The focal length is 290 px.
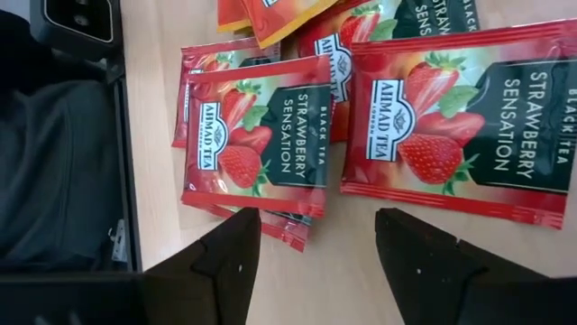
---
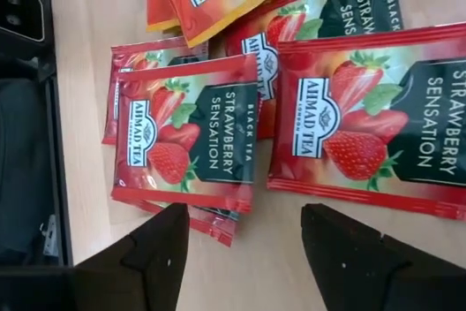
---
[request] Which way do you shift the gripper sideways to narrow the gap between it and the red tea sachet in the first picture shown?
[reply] right
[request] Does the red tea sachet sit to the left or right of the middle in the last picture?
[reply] right
